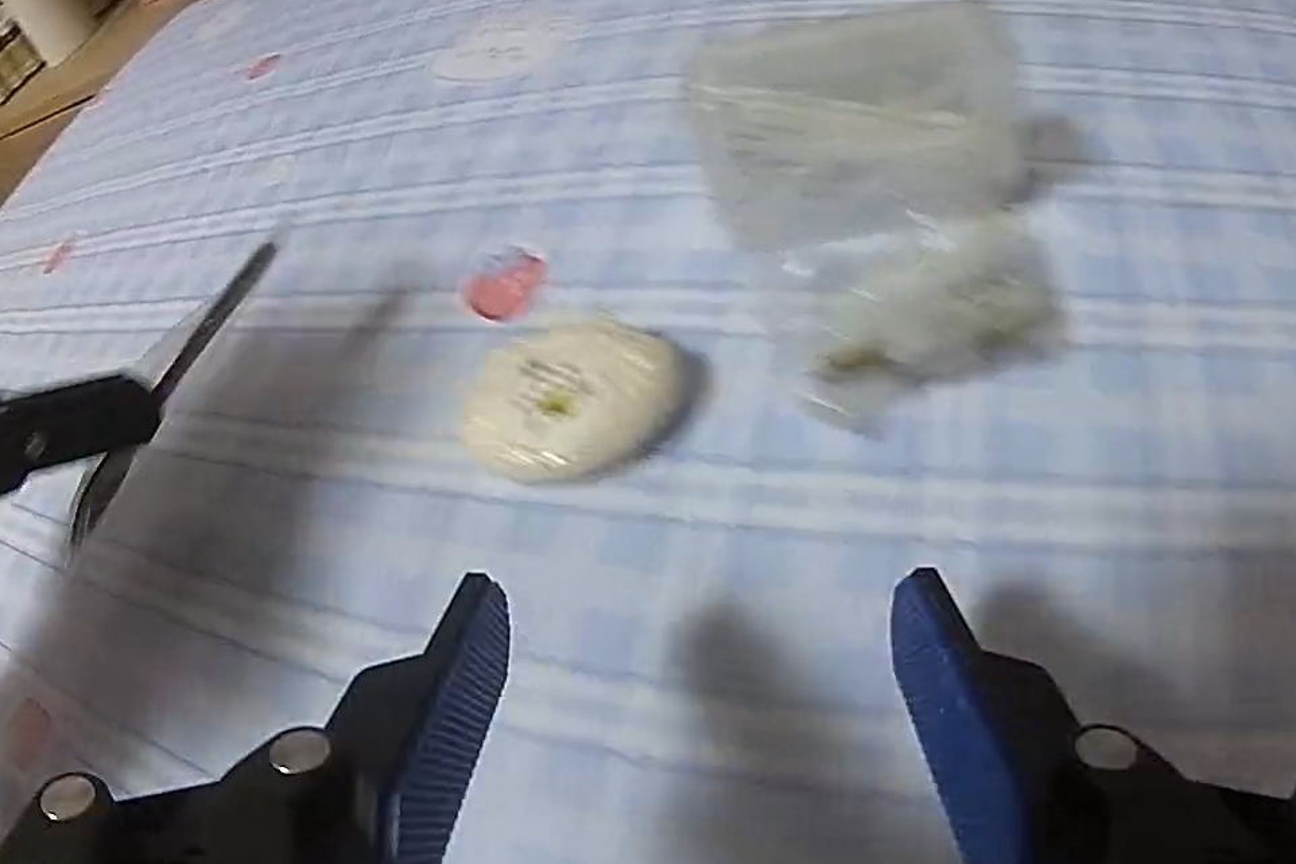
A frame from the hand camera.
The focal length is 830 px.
### Next, the distance between the table at [1241, 465] and the round white packet at [573, 395]. In millimeters, please.
Around 147 mm.

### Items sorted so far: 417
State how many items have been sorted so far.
417 items

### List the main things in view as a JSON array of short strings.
["round cream-coloured wrapped item", "translucent plastic packaging", "black-handled tool with a metal blade", "patterned cloth", "gripper jaws"]

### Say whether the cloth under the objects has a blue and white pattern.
Yes, it does.

### Tell me how long the round white packet at [573, 395] is, end to end. In millimeters, please.
Around 55 mm.

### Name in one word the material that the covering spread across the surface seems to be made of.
Fabric

